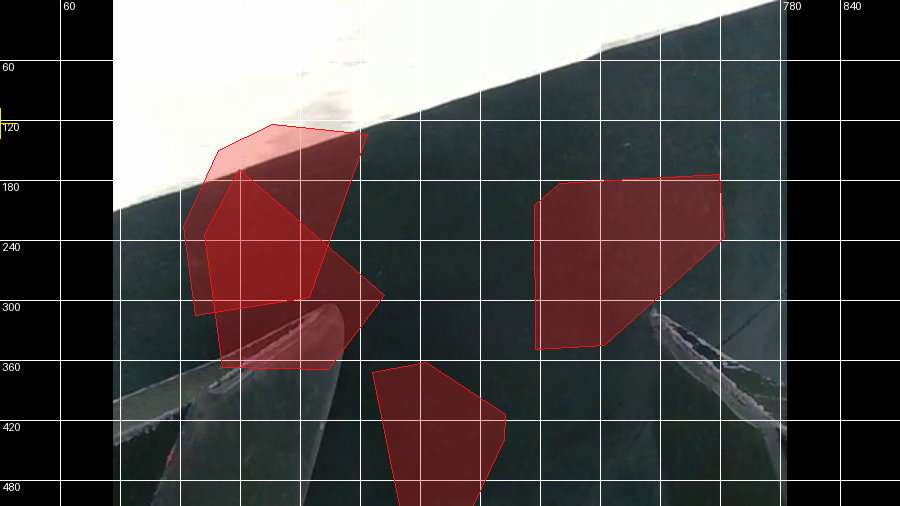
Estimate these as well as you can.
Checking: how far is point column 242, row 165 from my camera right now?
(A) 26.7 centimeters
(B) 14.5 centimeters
B

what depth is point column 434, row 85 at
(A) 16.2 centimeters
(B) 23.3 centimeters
A

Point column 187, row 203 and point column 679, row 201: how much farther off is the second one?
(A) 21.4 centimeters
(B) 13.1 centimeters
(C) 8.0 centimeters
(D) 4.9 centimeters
D

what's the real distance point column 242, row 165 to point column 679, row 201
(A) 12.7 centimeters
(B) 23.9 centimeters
A

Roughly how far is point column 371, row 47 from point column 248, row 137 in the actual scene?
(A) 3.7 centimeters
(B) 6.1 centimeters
A

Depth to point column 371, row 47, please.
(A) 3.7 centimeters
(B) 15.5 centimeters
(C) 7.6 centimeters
B

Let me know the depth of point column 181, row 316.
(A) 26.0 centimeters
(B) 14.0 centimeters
B

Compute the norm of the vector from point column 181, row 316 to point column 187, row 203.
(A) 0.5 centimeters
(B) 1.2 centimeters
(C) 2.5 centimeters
C

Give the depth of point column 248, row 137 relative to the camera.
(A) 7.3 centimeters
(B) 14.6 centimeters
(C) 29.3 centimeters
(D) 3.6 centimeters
B

